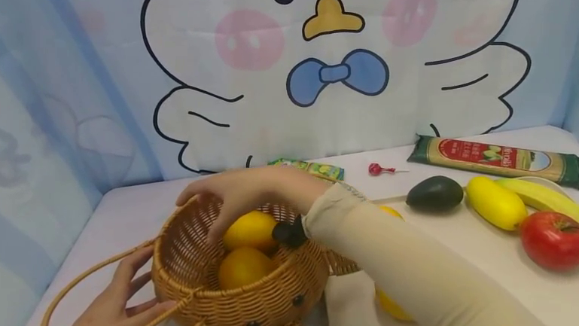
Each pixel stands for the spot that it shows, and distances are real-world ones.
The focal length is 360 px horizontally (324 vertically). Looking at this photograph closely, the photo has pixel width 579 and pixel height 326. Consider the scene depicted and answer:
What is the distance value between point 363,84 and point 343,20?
0.142 metres

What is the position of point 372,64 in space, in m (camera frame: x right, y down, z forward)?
(0.156, -0.205, 0.663)

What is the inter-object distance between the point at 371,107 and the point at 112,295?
544 mm

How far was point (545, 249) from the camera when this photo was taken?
18.64 inches

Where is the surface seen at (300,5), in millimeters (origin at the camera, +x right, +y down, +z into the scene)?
(17, -285, 574)

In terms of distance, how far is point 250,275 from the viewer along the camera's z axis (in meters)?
0.498

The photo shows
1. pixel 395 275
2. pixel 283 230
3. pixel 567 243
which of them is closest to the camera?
pixel 395 275

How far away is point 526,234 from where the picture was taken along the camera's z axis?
1.656 feet

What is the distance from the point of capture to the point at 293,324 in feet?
1.490

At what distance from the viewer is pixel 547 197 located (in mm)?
556

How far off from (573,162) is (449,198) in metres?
0.263

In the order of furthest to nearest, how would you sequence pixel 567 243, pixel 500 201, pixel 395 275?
pixel 500 201 → pixel 567 243 → pixel 395 275

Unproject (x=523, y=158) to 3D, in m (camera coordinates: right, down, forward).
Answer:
(0.439, -0.008, 0.657)

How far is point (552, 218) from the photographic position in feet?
1.603

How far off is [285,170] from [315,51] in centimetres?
34.8

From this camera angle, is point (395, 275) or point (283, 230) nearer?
point (395, 275)

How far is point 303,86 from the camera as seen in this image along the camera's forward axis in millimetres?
681

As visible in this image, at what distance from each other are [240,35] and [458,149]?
18.86 inches

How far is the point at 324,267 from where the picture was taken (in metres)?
0.482

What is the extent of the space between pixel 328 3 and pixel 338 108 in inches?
8.89

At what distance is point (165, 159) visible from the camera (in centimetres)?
78.2

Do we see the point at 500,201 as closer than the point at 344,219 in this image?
No
